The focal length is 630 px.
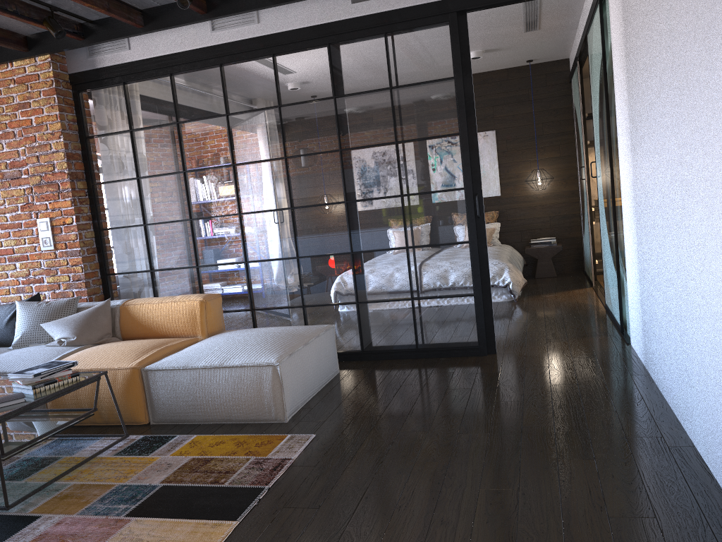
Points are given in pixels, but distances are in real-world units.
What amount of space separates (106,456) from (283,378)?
3.22ft

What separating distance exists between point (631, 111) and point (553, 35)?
3.56m

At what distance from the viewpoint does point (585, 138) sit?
7.05 metres

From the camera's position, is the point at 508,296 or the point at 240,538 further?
the point at 508,296

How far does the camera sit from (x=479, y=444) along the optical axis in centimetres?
288

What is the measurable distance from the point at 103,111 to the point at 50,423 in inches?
108

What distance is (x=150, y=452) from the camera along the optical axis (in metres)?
3.21

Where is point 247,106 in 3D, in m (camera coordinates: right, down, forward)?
(-0.85, -1.26, 4.68)

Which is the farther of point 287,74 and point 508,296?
point 508,296

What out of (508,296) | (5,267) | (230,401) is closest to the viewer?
(230,401)

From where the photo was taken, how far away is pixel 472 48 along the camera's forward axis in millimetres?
6842

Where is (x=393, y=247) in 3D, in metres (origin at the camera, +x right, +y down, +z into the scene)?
(0.24, -0.20, 4.53)

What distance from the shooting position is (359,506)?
2.40 metres

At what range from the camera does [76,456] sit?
10.7ft

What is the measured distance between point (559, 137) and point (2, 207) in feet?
20.9

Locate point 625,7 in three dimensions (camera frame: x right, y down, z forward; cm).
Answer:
(147, -149, 348)

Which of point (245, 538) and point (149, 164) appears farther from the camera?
point (149, 164)

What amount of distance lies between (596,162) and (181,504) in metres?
4.51

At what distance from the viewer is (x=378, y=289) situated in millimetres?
4602

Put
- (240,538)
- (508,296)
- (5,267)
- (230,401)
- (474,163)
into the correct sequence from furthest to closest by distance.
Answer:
(508,296)
(5,267)
(474,163)
(230,401)
(240,538)

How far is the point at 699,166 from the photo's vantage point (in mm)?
2203

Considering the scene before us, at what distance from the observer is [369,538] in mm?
2168

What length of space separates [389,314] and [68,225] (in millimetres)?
2668
